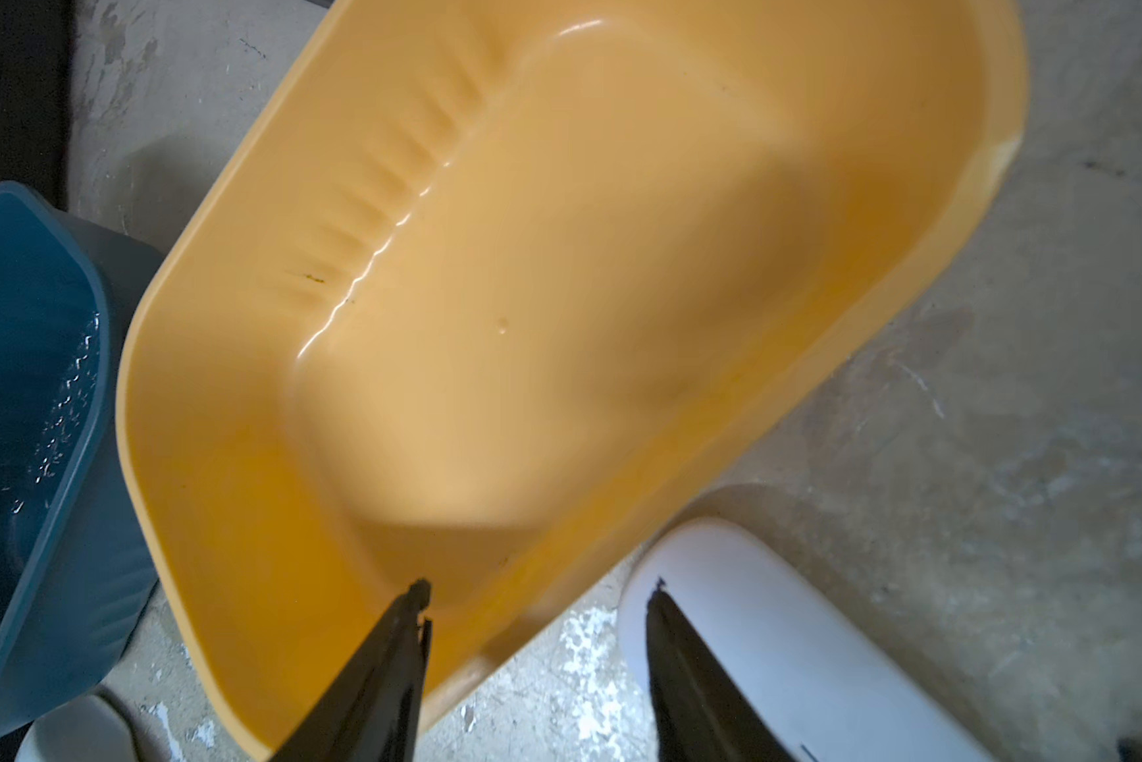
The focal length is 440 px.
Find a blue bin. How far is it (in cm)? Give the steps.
Position in the image: (27, 576)
Endpoints: (23, 723), (32, 192)
Span in the image = √((32 − 23)² + (723 − 192)²) = 531 px
True span ≈ 22.8 cm
Distance from the camera = focal length × true span / span in the image = 440 × 22.8 / 531 = 18.9 cm
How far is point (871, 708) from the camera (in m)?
0.109
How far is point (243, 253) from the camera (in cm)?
16.9
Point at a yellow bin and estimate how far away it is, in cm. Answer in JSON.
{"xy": [572, 206], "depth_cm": 16.8}
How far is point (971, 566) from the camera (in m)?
0.121
